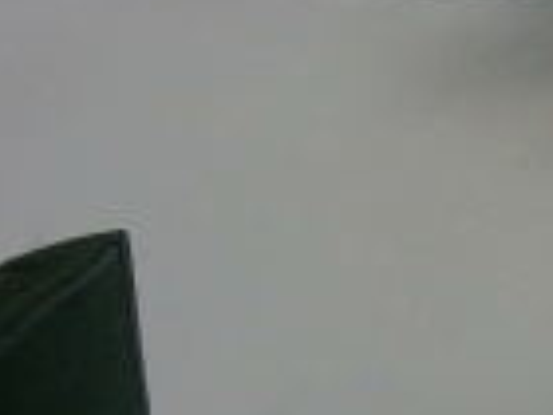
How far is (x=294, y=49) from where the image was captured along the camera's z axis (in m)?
0.341

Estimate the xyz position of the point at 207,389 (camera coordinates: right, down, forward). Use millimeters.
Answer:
(-15, 42, 207)

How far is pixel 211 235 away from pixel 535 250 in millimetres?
92

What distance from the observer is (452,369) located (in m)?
0.205

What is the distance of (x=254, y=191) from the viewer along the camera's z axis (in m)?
0.269

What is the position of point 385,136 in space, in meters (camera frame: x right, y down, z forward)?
(0.037, -0.024, 0.289)

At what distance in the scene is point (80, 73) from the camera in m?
0.331

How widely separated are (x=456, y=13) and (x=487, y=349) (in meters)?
0.196

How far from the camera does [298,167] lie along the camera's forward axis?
0.907 feet

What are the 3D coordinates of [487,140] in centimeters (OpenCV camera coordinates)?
(7.2, -2.3, 28.5)

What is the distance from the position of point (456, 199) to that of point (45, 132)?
0.134 meters

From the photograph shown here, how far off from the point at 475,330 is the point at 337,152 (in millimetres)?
90

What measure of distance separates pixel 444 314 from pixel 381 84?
0.396ft

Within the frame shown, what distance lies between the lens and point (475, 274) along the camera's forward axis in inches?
9.12

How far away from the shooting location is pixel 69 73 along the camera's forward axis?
33.1cm

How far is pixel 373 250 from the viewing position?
0.797 feet

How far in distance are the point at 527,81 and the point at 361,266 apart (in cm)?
12.2

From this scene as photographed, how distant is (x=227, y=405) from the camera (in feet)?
0.667
